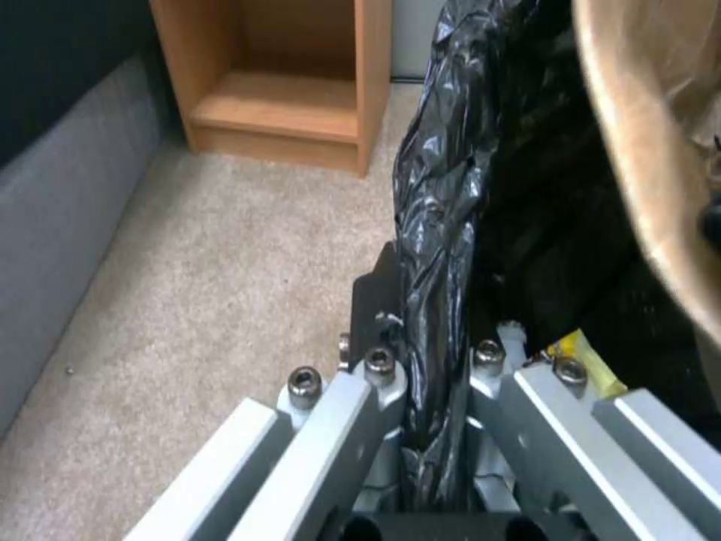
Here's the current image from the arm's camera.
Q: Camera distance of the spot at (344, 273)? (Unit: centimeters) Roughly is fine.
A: 56cm or so.
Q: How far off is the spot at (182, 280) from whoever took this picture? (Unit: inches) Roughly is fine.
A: 22in, roughly.
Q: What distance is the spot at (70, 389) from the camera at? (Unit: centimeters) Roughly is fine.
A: It's roughly 46cm from the lens.
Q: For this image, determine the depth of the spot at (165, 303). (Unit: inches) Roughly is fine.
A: It's roughly 21in from the lens.
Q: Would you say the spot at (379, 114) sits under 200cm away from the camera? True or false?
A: True.
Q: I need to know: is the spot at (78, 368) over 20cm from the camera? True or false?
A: True.
